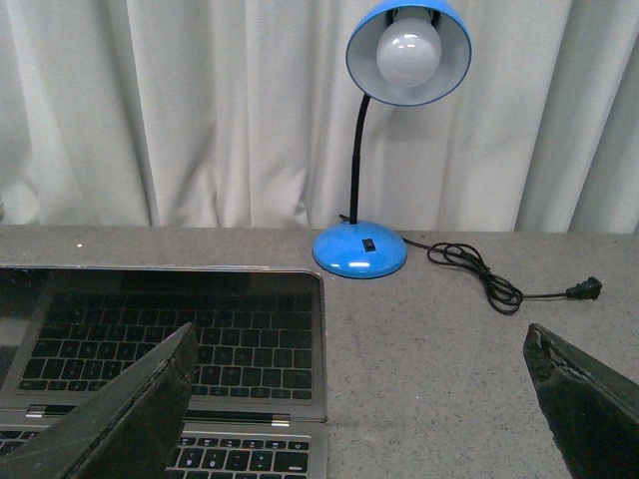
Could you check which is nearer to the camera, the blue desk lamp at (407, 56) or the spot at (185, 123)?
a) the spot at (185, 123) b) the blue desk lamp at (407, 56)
b
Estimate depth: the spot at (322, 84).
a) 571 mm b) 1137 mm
a
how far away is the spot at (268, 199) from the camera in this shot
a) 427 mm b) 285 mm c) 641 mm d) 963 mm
c
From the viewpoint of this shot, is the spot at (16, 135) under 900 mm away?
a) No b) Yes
b
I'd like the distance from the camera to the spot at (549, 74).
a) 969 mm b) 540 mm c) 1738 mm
b
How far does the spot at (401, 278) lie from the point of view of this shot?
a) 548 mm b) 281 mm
a
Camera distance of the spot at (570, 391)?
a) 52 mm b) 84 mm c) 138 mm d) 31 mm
b
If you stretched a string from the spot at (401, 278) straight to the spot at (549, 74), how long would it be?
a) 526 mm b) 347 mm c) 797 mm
b
